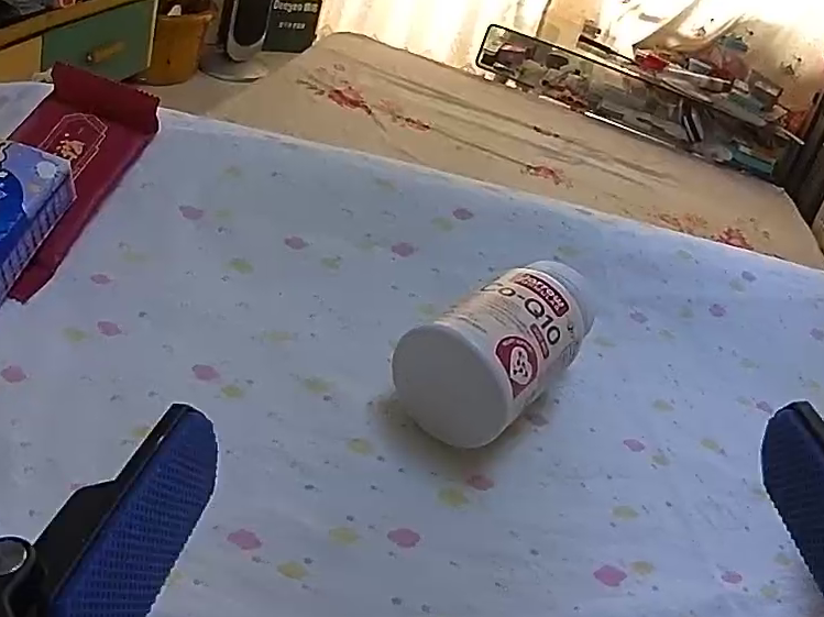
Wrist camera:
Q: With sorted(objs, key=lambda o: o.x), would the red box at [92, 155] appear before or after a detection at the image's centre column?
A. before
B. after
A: A. before
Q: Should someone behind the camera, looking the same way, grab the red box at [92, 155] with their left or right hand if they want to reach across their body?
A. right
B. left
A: A. right
